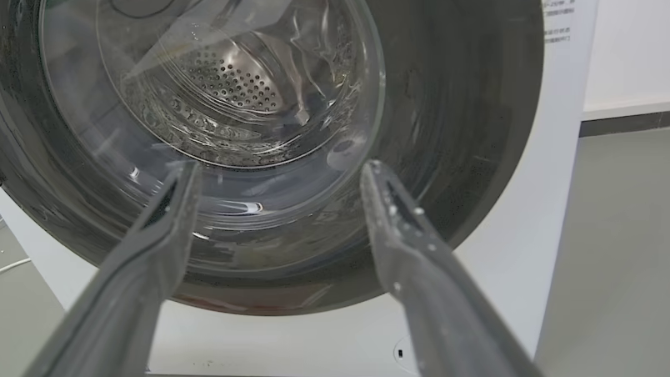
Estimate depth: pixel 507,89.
28.4 centimetres.
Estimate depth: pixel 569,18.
28.8 centimetres.
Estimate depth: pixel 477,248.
42.9 centimetres.
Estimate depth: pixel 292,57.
35.4 centimetres.
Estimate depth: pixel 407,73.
30.1 centimetres.
